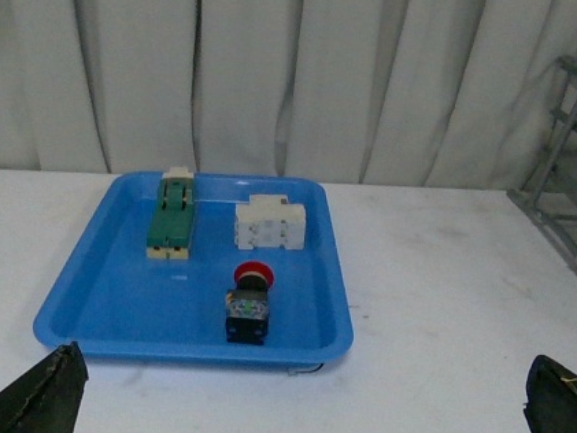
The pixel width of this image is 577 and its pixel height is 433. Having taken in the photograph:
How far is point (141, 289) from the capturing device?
526mm

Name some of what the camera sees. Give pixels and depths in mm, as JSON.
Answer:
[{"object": "button", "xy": [248, 299], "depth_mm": 472}]

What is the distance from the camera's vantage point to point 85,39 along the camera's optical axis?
2.135 feet

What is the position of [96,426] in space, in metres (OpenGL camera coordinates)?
(-0.139, -0.153, -0.382)

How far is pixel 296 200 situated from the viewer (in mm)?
692

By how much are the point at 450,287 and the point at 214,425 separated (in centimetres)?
29.6

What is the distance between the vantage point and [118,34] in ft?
2.085

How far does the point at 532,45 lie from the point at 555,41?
0.097 feet

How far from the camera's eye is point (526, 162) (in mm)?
749

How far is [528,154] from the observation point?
742 millimetres

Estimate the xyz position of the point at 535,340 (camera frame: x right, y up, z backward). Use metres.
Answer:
(0.224, -0.113, -0.509)

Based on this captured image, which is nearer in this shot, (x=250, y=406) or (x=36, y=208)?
(x=250, y=406)

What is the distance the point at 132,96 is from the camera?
0.678 meters

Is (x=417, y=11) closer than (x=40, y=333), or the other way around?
(x=40, y=333)

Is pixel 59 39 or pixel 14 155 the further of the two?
pixel 14 155

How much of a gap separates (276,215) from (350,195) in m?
0.179

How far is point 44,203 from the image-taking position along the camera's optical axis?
2.194 ft

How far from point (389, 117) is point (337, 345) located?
1.183 feet
